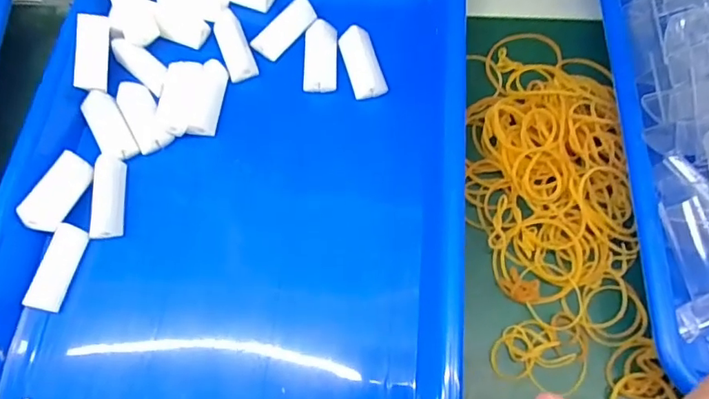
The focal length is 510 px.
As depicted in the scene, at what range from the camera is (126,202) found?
297 mm

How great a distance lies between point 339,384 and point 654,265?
0.17 m

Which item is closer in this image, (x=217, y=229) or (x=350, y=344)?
(x=350, y=344)

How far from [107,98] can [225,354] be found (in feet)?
0.57

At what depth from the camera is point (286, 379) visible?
0.26 meters

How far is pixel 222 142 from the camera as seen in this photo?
313 mm

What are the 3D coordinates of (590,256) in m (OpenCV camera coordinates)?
(0.129, 0.031, 0.280)

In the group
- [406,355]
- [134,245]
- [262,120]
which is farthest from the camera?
[262,120]

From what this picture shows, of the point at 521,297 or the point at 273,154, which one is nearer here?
the point at 521,297

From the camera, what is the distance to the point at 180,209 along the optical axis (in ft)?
0.98

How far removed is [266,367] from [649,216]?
211mm

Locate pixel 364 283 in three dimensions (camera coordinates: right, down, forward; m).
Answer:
(0.005, 0.046, 0.281)

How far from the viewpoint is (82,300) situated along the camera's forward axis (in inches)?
10.95

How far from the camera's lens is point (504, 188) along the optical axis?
0.30 meters

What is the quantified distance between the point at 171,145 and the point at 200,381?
13.9cm

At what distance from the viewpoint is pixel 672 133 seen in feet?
0.93

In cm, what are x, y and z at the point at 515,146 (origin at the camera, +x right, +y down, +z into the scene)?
(9.2, -3.0, 29.3)

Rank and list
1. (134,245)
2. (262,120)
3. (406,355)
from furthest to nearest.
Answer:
(262,120) → (134,245) → (406,355)

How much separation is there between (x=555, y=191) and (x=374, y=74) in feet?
0.42

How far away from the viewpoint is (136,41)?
32.7cm

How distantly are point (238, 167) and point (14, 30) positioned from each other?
0.20 metres

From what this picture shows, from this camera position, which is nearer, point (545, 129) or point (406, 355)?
point (406, 355)

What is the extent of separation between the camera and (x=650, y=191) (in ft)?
0.88
